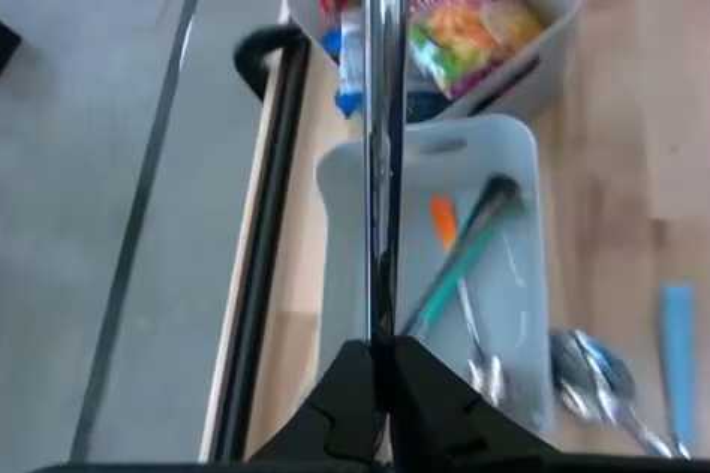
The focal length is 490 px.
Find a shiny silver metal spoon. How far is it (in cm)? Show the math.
Location: (595, 383)
Edge pixels: (596, 422), (631, 378)
Apparent size = √((631 − 596)² + (422 − 378)²) = 56 px
Physical size ≈ 3.3 cm
Distance from the camera = focal length × physical size ÷ apparent size = 490 × 3.3 ÷ 56 = 28.9 cm
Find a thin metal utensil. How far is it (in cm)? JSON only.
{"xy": [489, 376], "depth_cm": 30.2}
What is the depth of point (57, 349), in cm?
171.4
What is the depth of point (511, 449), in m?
0.06
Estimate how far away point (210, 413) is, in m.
0.39
